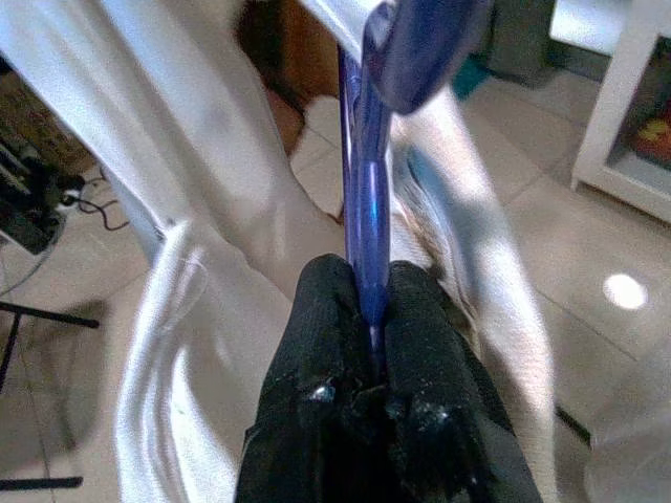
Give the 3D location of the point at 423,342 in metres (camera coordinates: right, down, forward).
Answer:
(0.014, 0.015, 0.066)

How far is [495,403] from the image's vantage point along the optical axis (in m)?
0.06

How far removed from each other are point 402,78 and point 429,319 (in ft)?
0.13

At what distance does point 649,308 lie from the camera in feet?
2.74

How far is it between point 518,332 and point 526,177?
1.07m

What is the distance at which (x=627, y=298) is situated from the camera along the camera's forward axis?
85.4cm

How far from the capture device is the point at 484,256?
0.10 meters

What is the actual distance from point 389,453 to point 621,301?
986 millimetres

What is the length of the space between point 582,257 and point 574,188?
0.19 metres

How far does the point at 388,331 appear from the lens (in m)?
0.07

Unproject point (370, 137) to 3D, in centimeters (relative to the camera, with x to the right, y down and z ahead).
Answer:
(0.6, -1.8, 7.0)

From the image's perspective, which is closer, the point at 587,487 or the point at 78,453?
the point at 587,487

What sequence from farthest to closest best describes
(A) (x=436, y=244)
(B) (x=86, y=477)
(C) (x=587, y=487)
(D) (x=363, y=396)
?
(B) (x=86, y=477), (C) (x=587, y=487), (A) (x=436, y=244), (D) (x=363, y=396)

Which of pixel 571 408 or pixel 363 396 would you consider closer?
pixel 363 396

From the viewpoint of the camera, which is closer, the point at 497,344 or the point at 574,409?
the point at 497,344

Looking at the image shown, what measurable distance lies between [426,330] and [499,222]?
4.2 cm

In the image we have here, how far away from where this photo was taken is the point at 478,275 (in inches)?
3.91

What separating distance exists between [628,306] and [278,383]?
99.4cm

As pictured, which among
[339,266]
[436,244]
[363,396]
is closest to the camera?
[363,396]

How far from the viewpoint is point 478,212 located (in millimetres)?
97

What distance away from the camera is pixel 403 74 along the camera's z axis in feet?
0.21

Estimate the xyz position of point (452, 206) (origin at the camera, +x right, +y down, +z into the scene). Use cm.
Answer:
(2.8, -1.0, 10.1)

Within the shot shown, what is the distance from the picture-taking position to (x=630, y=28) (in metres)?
0.73
